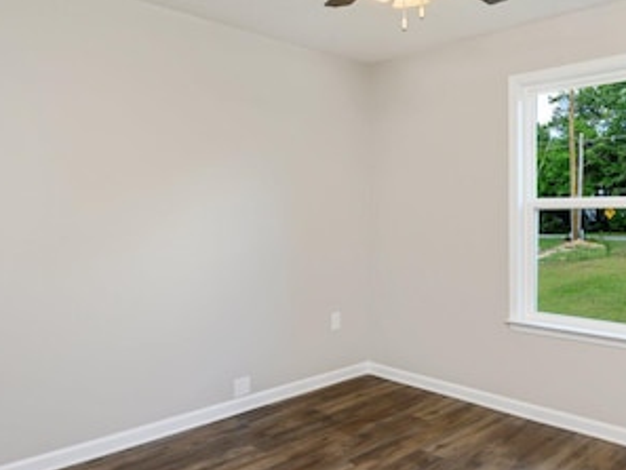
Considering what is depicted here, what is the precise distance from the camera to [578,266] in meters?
3.27

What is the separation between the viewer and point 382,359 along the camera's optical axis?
428 cm

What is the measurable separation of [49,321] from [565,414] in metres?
2.87

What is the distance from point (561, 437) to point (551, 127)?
187 centimetres

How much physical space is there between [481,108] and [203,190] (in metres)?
1.86

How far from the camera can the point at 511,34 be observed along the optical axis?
3.35 m

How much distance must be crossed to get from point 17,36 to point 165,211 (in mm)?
1100

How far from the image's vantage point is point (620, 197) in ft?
9.84

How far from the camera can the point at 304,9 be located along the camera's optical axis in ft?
10.4

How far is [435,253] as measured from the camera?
3876 millimetres

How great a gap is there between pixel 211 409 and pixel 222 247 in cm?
99

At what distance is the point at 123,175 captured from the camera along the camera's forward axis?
3136 millimetres

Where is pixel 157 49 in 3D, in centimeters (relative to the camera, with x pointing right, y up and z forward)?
(-85, 105, 323)

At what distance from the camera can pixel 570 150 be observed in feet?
10.7

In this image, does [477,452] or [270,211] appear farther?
[270,211]

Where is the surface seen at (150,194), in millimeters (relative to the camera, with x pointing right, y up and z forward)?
(-888, 228, 3241)

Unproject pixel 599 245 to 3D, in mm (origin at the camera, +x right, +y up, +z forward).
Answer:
(1747, -63, 3160)

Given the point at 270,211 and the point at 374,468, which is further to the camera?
the point at 270,211

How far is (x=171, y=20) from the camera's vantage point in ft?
10.8

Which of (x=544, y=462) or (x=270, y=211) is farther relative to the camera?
(x=270, y=211)

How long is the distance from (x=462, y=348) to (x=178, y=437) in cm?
188
